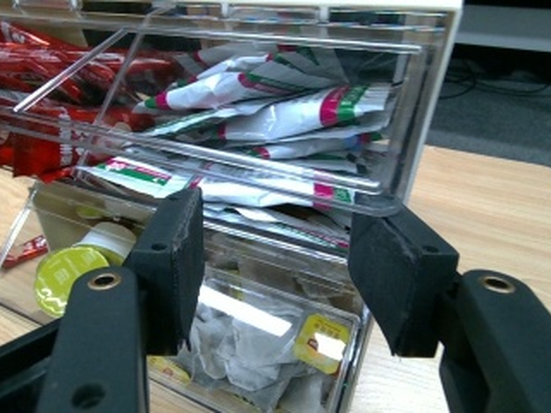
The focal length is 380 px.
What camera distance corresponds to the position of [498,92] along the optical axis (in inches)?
69.89

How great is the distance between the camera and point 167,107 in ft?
0.578

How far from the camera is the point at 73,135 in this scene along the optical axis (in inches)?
6.12

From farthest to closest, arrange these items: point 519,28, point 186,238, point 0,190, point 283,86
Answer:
point 519,28 > point 0,190 > point 283,86 > point 186,238

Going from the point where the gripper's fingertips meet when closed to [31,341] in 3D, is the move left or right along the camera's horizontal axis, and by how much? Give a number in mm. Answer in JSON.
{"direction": "left", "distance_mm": 44}

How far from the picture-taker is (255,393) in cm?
22.4

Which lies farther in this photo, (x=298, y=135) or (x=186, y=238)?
(x=298, y=135)

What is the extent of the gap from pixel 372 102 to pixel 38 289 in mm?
248

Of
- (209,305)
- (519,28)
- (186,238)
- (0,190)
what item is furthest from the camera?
(519,28)

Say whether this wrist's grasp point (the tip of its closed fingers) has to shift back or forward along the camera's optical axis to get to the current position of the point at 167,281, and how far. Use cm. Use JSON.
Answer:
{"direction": "back", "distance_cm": 3.9}

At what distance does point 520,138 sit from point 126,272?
5.863ft

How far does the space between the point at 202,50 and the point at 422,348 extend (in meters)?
0.173

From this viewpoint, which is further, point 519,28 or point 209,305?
point 519,28

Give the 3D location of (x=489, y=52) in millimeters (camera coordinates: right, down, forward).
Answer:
(1047, -757, 1906)

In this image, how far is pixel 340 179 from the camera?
0.432 feet

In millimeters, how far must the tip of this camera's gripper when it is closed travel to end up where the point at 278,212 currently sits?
28

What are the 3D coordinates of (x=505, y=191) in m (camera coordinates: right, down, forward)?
(0.248, -0.016, 0.423)

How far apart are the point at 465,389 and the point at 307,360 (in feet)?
0.556

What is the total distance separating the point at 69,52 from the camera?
0.202 m

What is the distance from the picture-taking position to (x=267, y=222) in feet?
0.436

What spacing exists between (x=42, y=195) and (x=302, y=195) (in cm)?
23.3

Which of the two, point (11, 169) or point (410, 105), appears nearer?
point (410, 105)

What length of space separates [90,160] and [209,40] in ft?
0.276

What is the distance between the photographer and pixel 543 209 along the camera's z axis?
403 millimetres

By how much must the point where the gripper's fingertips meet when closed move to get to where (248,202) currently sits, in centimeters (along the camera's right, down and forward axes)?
(-1.0, -0.8, 2.6)

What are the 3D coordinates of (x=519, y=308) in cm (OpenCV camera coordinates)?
(4.0, 1.7, 6.4)

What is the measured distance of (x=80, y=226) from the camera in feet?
0.941
